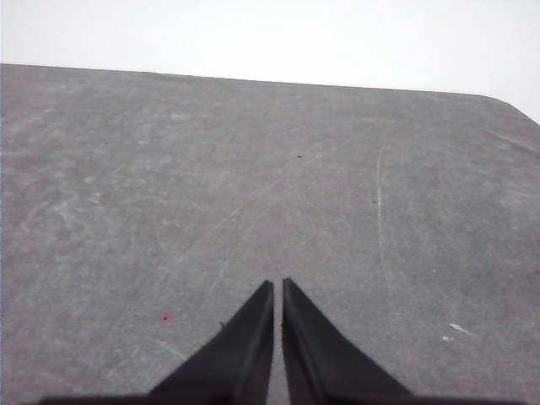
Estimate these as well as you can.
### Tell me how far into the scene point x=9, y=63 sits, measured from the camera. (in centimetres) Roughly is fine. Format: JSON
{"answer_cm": 68}

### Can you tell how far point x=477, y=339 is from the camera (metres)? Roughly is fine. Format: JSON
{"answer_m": 0.25}

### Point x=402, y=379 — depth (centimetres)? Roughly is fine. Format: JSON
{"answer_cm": 22}

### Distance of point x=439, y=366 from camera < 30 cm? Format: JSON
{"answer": true}

